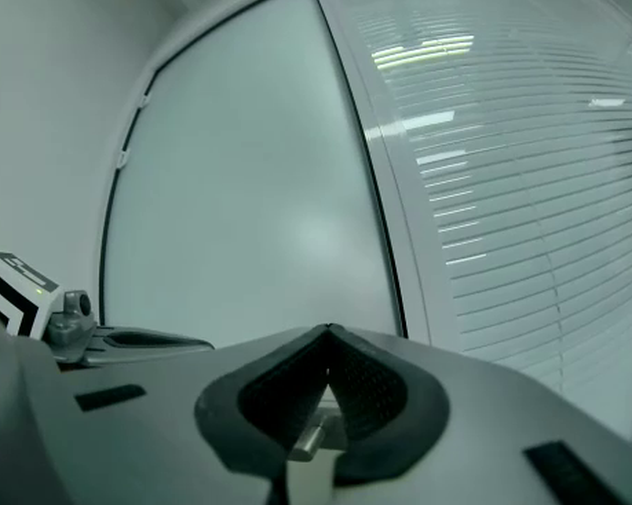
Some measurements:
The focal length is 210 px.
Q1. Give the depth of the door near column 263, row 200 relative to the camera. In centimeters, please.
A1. The camera is 34.3 centimeters from the door near column 263, row 200.

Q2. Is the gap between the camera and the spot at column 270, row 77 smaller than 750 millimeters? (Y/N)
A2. Y

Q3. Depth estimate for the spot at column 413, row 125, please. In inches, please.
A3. The camera is 9.8 inches from the spot at column 413, row 125.

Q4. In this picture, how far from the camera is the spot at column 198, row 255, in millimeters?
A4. About 390 millimeters.

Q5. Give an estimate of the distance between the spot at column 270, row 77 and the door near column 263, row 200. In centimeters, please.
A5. Estimated: 31.7 centimeters.

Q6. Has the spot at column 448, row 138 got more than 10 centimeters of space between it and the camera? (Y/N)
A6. Y

